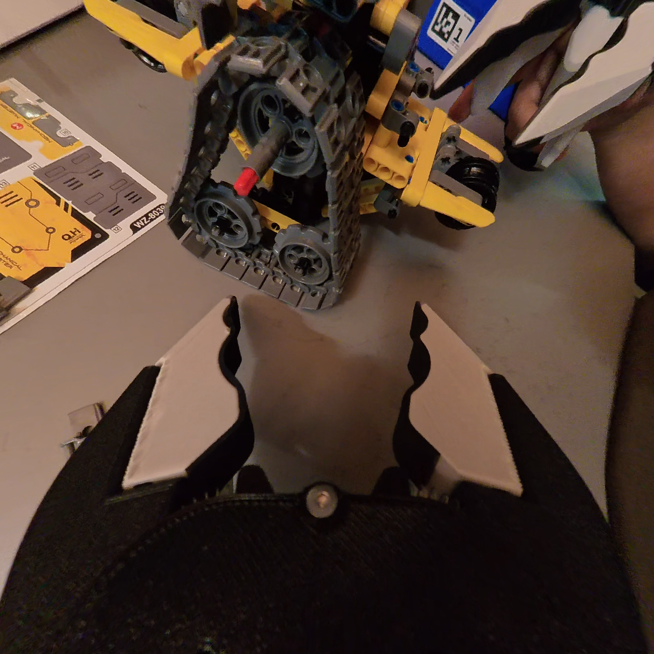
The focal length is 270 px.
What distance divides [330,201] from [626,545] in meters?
0.267

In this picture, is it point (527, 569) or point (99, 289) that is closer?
point (527, 569)

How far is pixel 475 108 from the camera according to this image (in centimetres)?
19.7

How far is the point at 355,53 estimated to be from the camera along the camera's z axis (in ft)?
0.302

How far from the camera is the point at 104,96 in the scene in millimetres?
181

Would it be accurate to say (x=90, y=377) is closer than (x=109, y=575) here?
No

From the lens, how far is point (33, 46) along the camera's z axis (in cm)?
17.9

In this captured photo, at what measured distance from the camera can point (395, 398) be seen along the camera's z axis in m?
0.167

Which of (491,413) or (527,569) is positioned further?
(491,413)

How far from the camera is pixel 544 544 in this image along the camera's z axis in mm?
50

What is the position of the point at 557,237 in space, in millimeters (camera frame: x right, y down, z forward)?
(222, -86, 265)

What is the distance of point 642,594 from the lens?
0.518ft

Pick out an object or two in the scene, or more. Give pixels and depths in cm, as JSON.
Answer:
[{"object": "red pin", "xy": [246, 180], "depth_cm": 8.8}, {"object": "grey table", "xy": [478, 336], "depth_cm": 19.9}, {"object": "square marker tag", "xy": [449, 32], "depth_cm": 28.4}, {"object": "sticker sheet", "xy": [53, 198], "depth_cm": 15.1}]

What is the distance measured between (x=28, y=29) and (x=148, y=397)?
0.275 meters

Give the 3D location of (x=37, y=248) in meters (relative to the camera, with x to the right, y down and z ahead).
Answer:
(-0.148, -0.040, 0.141)

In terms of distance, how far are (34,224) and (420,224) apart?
0.243 metres

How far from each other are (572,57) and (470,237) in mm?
116

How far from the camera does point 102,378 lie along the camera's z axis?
0.130 metres
